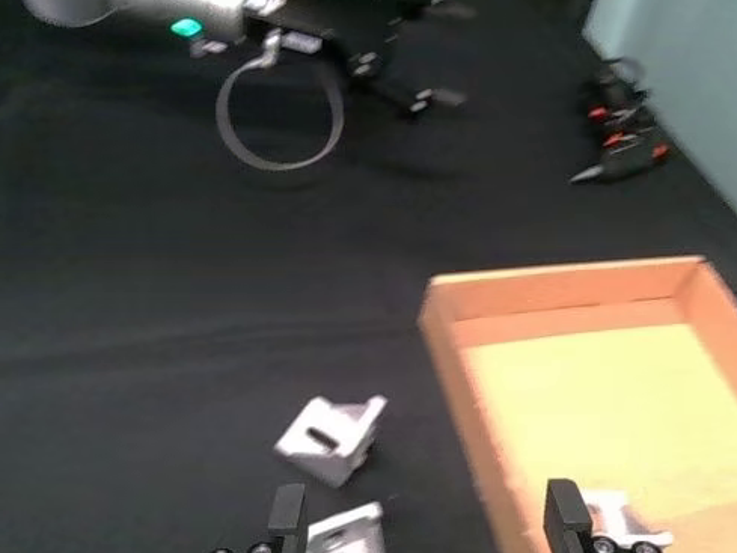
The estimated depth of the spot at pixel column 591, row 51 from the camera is 68.9 cm.
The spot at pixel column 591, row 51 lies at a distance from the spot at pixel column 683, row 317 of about 39.7 cm.
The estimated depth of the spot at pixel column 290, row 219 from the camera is 42.7 cm.
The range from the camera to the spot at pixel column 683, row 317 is 42.0 cm.
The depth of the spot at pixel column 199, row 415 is 31.7 cm.
